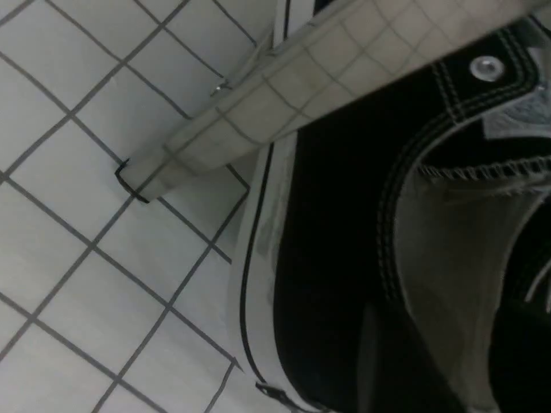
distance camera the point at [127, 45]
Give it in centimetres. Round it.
That's 27cm.

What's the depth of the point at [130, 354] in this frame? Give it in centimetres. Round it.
Maybe 24cm.

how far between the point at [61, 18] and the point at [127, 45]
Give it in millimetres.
Around 33mm, point to point.

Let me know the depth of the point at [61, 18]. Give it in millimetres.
I'd estimate 251mm.

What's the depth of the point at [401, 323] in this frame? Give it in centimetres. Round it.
Somewhere near 10cm.

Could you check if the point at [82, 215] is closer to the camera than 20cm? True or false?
false

